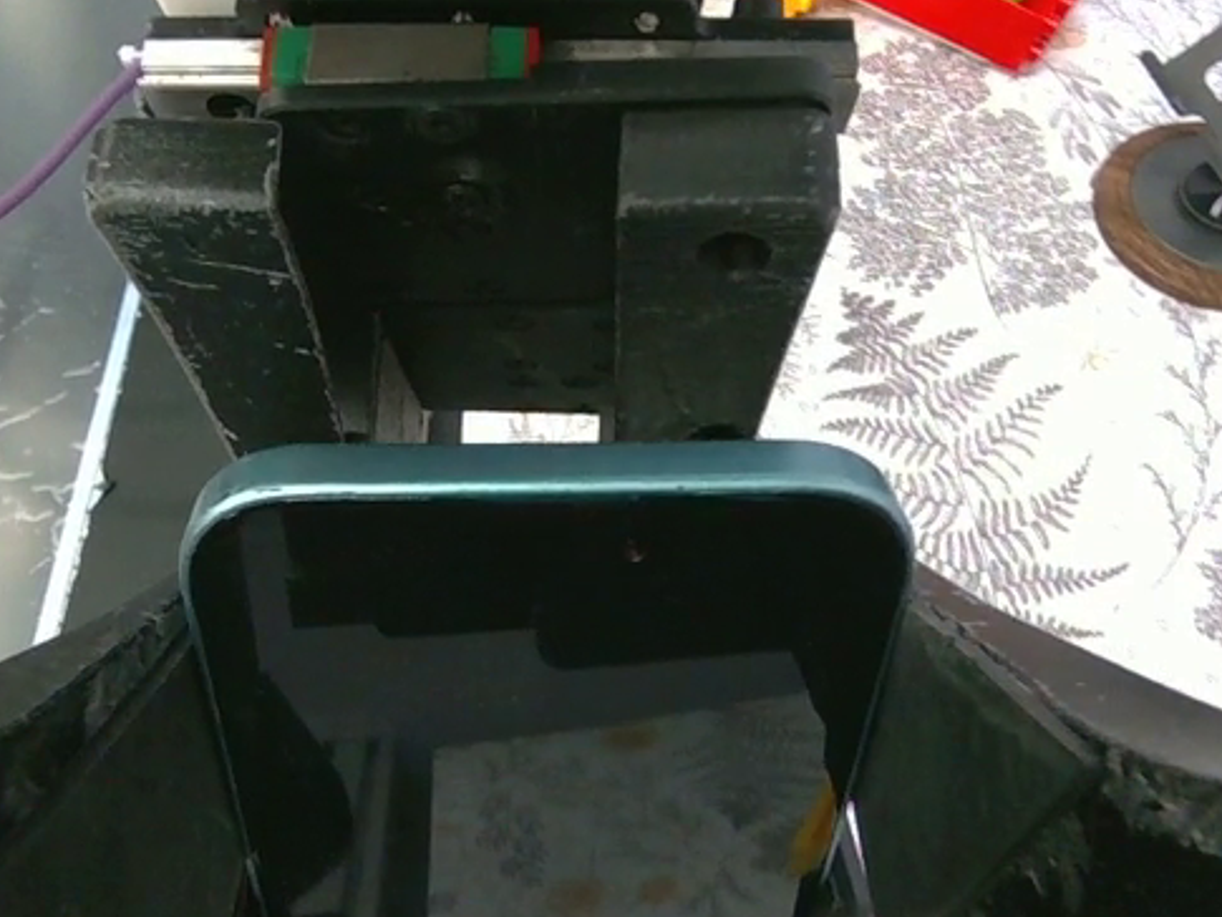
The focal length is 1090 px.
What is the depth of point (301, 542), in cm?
10.1
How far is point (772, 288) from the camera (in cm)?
11.3
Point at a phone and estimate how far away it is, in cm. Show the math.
Pixel: (472, 603)
Edge pixels: (216, 727), (866, 720)
Size in pixels = √((866 - 216)² + (727 - 720)²) = 650 px
Physical size ≈ 6.9 cm
Depth = focal length × physical size / size in pixels = 1090 × 6.9 / 650 = 11.6 cm
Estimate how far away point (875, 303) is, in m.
0.431
